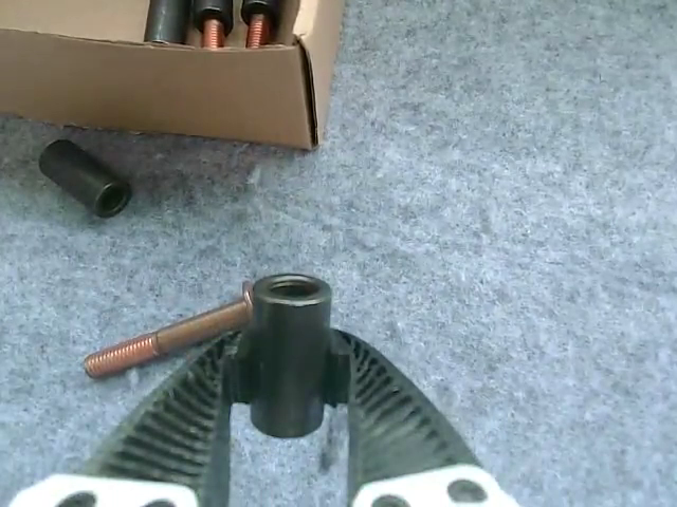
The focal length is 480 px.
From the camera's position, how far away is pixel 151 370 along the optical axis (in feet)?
0.602

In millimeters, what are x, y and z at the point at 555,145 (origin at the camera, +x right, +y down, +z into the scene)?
(96, -43, 207)

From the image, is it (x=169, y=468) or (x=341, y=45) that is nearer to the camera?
(x=169, y=468)

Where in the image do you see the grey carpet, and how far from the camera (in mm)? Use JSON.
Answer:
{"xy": [507, 211], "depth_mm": 199}

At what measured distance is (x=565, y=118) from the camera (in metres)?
0.211

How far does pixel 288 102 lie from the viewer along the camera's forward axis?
0.569ft

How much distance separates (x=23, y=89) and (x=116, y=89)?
4.4cm

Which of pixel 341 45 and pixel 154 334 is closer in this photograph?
pixel 154 334

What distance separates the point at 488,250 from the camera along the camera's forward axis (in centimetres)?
19.5

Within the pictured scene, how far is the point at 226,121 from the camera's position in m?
0.193

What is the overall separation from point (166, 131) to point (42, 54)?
54 mm

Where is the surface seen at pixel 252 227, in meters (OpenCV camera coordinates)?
(-0.033, -0.007, 0.200)

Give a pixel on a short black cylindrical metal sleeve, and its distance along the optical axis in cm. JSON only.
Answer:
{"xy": [287, 317], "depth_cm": 10.8}

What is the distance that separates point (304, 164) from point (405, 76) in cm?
6.3

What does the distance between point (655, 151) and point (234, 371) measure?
0.650 ft

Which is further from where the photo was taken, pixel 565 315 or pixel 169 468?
pixel 565 315

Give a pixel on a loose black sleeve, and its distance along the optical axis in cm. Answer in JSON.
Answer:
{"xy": [87, 180], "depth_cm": 19.1}

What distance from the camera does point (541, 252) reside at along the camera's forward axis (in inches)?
7.64

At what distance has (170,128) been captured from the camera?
0.672 feet

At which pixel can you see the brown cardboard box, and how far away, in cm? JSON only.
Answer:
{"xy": [159, 80], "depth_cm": 16.9}

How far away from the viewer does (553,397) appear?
6.98 inches
